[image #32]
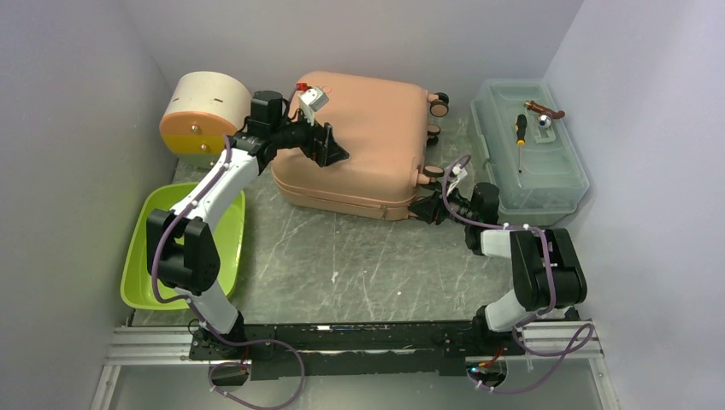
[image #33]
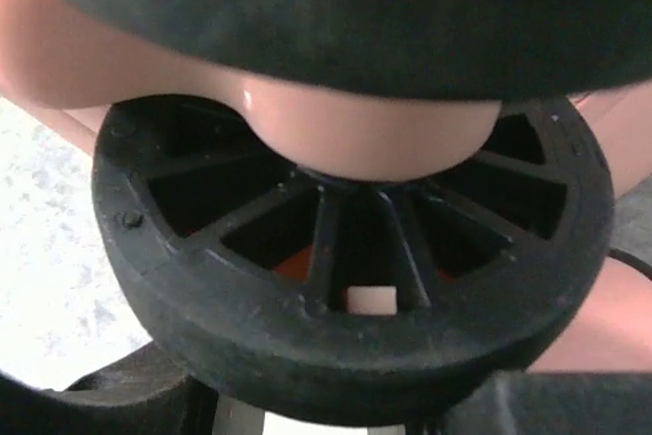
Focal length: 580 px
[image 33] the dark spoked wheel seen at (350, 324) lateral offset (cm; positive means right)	+0.7
